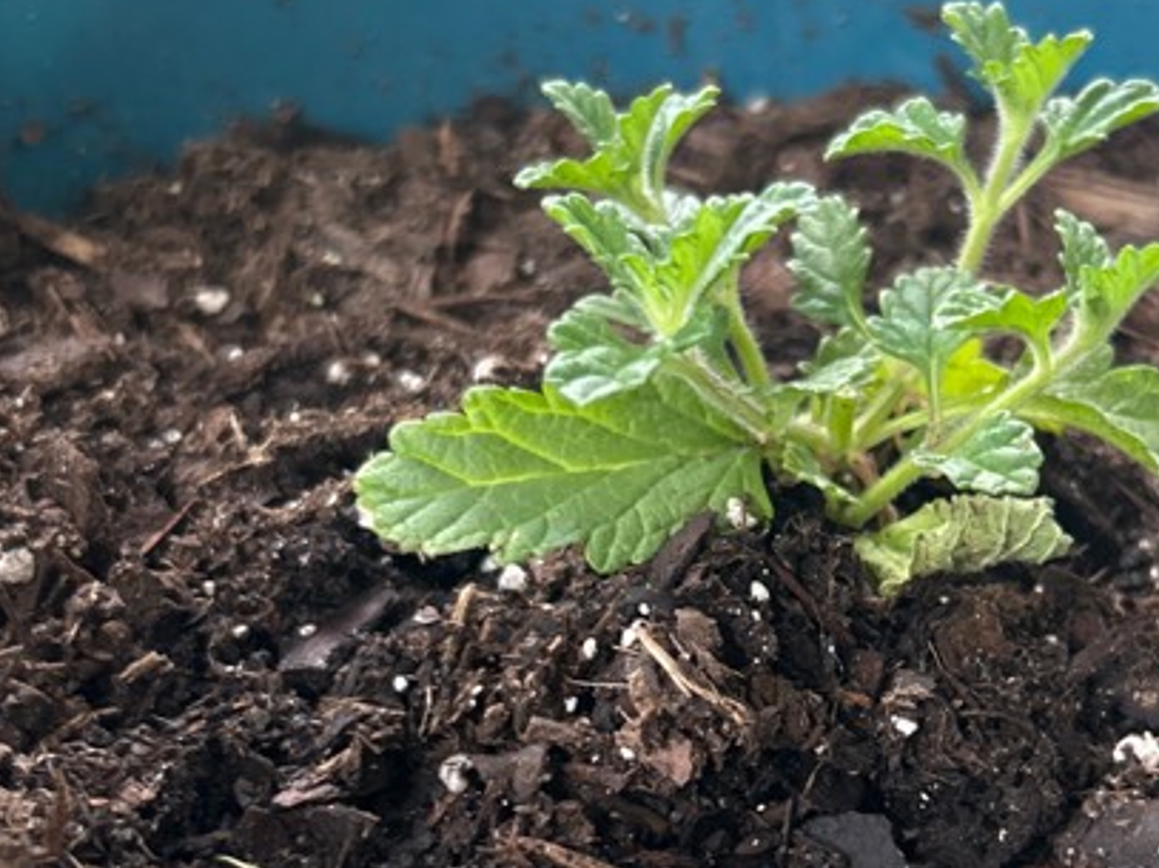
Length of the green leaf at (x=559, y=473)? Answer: ~52 mm
